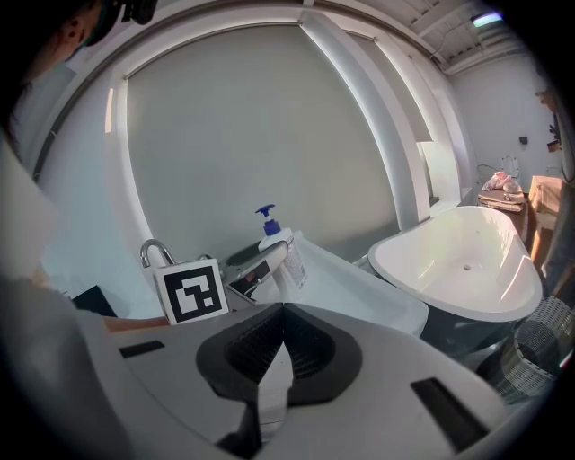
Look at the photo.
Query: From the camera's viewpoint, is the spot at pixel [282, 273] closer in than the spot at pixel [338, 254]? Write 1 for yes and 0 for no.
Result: 1
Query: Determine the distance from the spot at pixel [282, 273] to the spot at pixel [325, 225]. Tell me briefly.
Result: Just about 22.2 inches.
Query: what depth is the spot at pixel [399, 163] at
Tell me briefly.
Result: It's about 26.6 inches away.
